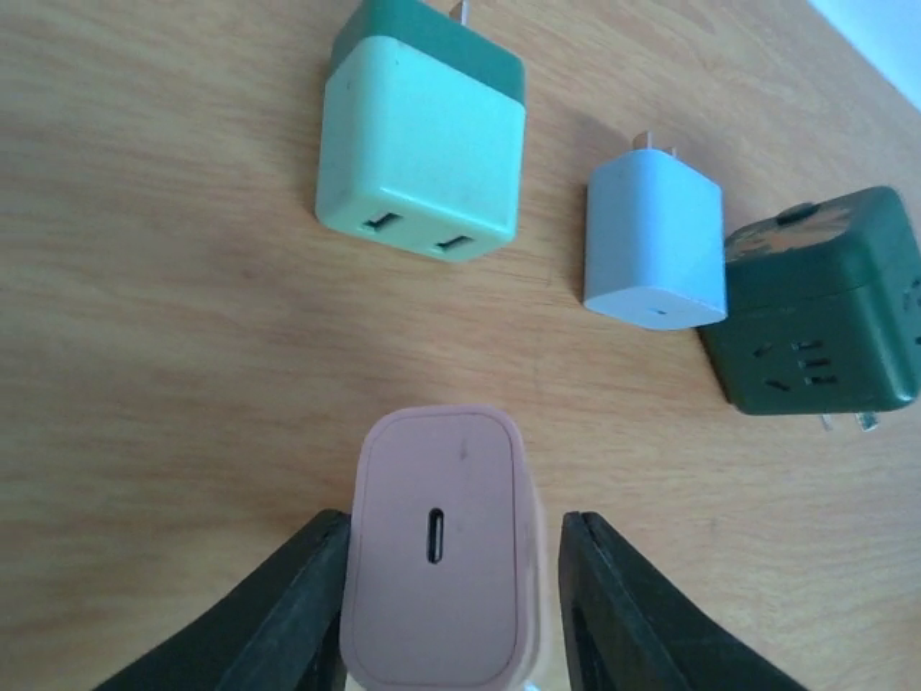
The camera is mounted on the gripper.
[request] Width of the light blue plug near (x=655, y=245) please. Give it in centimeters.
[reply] 4.2
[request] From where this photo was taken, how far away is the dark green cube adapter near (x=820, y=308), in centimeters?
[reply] 16.7
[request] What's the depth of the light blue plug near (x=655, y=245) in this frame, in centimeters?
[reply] 15.2
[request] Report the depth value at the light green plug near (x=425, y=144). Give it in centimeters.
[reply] 11.1
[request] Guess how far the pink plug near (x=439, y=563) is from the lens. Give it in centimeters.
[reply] 8.2
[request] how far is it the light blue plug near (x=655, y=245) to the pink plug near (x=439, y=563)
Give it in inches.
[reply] 4.2
